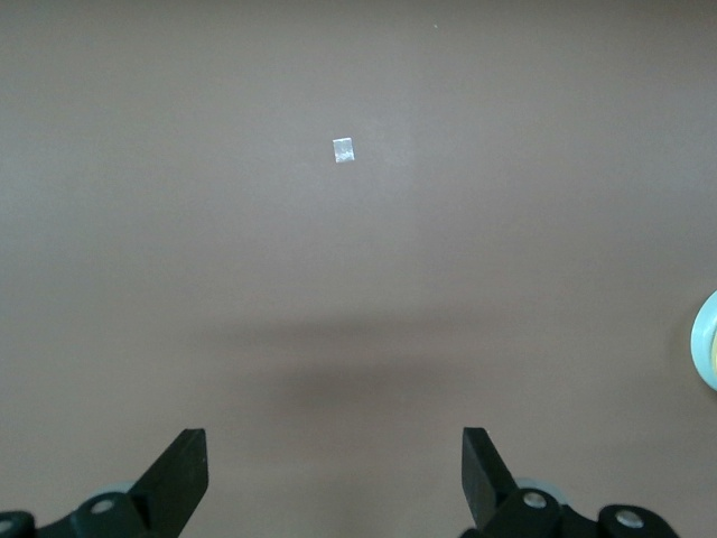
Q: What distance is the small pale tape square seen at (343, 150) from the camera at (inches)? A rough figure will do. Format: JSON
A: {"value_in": 22}
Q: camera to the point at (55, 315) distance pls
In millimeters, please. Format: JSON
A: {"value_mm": 586}
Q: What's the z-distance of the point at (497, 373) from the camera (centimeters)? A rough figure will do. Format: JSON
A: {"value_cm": 61}
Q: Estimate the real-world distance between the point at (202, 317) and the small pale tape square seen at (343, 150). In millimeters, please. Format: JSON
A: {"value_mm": 294}
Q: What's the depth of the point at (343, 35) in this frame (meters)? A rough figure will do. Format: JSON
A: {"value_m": 0.55}
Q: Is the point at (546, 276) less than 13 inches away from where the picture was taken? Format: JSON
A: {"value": false}
